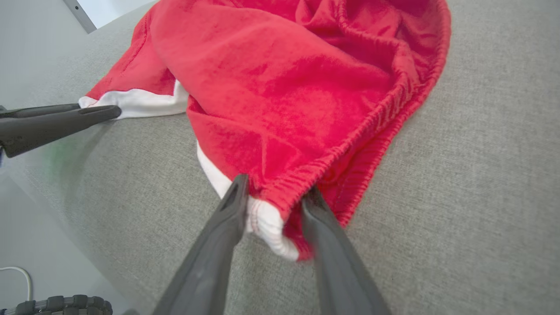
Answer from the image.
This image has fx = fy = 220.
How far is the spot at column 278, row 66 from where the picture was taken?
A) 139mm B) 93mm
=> A
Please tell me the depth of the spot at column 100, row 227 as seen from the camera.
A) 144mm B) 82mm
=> A
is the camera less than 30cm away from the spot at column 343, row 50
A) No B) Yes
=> B
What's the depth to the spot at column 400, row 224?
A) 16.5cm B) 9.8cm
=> B
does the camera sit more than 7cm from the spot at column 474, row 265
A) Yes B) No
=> A
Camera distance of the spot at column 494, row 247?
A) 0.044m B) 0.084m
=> B
